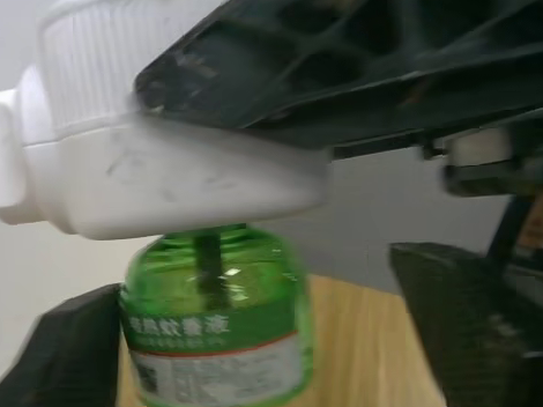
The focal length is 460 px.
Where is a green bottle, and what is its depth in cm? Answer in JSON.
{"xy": [216, 310], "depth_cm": 8.4}
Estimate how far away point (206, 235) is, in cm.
8.6
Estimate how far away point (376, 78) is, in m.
0.06
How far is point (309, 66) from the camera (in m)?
0.06
